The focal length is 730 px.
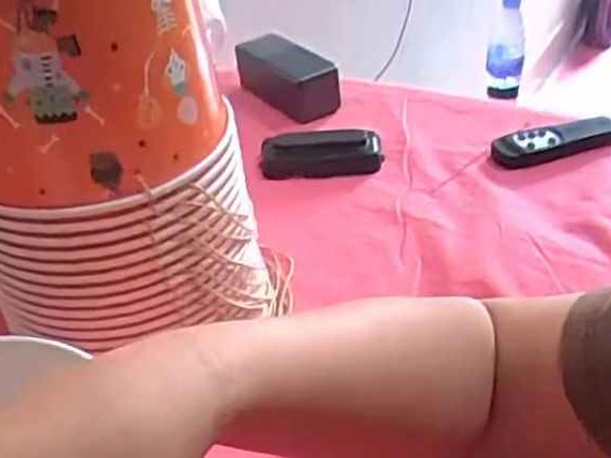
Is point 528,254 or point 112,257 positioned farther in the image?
point 528,254

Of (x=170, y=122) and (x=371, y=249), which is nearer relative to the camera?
(x=170, y=122)

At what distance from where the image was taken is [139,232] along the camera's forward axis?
1.220 ft

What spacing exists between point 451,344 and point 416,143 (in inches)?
14.59

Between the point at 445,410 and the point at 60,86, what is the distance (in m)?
0.227

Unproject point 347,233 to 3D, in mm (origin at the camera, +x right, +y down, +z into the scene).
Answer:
(33, 4, 583)

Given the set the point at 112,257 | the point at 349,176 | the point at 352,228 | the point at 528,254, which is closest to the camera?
the point at 112,257

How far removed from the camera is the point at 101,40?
0.327 m

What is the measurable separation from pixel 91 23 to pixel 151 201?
0.297ft

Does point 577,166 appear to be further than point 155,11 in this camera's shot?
Yes

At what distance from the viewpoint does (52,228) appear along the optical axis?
36.1cm

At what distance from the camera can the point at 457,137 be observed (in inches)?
27.22

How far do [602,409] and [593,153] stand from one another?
39.0cm

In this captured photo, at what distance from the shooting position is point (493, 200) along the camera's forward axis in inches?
23.62

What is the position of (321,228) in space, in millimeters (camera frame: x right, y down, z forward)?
(13, 0, 592)

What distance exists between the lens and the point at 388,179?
0.656 m

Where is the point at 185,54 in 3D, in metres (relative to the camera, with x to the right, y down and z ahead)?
(-0.060, -0.088, 0.366)

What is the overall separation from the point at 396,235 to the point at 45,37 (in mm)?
328

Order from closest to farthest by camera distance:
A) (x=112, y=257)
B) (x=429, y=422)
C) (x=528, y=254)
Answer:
(x=429, y=422) < (x=112, y=257) < (x=528, y=254)

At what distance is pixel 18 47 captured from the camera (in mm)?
317

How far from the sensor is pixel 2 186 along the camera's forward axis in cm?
35.4

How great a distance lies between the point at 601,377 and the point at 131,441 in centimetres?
20.3

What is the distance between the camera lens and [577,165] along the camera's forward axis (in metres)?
0.644
